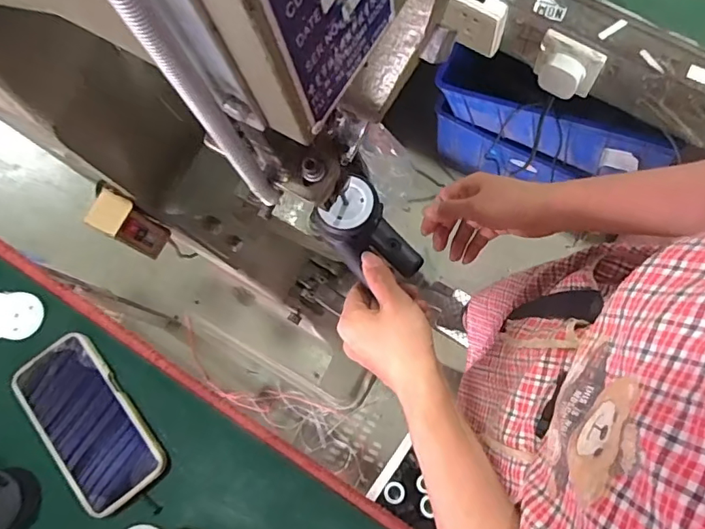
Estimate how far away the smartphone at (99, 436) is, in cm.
49.5
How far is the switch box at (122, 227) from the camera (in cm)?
67.9
